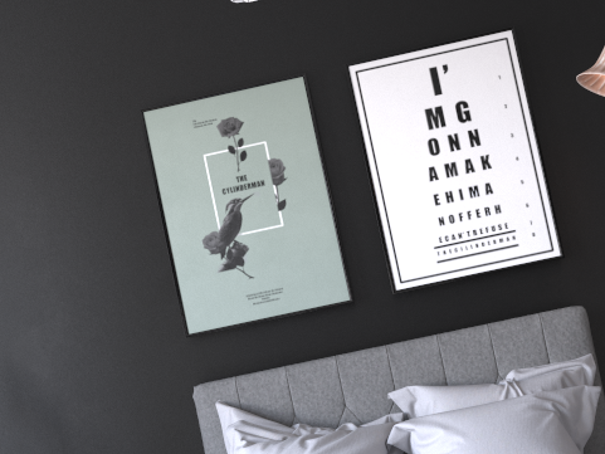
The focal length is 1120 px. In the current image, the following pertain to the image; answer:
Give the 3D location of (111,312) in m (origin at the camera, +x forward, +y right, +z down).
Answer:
(5.19, -0.89, 0.40)

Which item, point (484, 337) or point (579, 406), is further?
point (484, 337)

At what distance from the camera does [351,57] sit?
5.22 metres

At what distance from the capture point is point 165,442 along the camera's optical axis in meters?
5.12

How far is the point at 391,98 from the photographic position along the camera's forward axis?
5135 millimetres

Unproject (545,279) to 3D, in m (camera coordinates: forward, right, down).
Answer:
(5.06, 1.11, 0.24)

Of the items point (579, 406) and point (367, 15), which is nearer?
point (579, 406)

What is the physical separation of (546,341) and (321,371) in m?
1.00

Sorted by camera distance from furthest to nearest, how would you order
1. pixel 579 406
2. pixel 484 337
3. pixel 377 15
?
1. pixel 377 15
2. pixel 484 337
3. pixel 579 406

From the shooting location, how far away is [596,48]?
5.14 m

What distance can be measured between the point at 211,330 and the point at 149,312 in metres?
0.32

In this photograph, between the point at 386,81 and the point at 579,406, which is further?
the point at 386,81

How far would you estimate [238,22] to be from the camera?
17.3 feet

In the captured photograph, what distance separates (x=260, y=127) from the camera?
517cm

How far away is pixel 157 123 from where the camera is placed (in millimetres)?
5206

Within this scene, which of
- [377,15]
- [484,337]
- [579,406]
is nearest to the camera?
[579,406]

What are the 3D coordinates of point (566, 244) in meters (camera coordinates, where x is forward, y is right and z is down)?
(5.07, 1.20, 0.08)

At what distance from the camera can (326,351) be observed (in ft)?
16.7

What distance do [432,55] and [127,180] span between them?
1.52 metres

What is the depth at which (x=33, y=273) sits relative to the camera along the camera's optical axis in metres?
5.24

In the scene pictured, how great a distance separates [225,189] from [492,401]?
1552mm

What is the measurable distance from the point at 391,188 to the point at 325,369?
88cm

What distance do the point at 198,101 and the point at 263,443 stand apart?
1.63 m
